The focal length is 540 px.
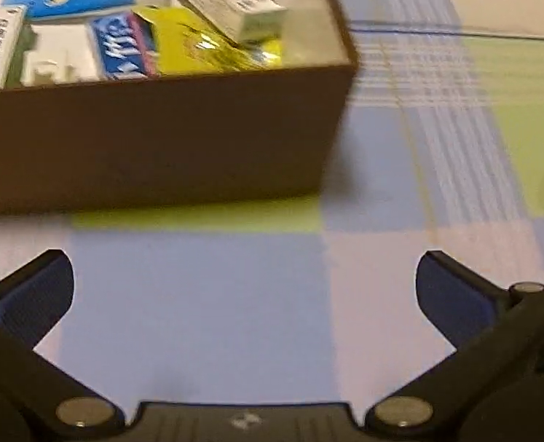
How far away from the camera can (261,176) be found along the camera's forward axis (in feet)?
0.994

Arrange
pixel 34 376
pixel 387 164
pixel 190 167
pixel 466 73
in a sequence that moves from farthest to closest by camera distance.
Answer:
pixel 466 73, pixel 387 164, pixel 190 167, pixel 34 376

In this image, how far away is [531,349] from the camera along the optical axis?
0.081 metres

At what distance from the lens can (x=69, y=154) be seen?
253mm

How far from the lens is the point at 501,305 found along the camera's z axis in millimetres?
99

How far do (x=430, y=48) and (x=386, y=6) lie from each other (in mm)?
54

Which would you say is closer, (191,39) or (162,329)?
(162,329)

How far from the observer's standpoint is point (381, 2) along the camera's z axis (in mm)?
424

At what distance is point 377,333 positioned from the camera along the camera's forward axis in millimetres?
297

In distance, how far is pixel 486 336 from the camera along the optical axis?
8.3 centimetres

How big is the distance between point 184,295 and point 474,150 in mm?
221

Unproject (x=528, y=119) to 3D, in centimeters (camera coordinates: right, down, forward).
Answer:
(19.9, -7.2, 38.3)

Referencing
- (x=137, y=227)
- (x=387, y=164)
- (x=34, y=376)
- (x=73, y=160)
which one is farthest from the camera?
(x=387, y=164)

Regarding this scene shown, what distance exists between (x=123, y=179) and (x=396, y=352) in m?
0.177

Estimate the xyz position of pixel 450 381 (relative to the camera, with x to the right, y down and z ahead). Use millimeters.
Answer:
(25, 24, 72)

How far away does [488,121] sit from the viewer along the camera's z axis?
378 millimetres

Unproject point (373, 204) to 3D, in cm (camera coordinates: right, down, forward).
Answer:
(6.3, -1.0, 33.6)

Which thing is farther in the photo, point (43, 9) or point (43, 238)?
point (43, 9)

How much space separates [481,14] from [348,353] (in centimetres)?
32.3

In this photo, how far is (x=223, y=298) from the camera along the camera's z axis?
0.980 feet

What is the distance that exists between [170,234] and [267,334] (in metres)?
0.081

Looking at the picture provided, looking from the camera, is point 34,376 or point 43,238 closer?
point 34,376

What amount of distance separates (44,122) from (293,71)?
114mm
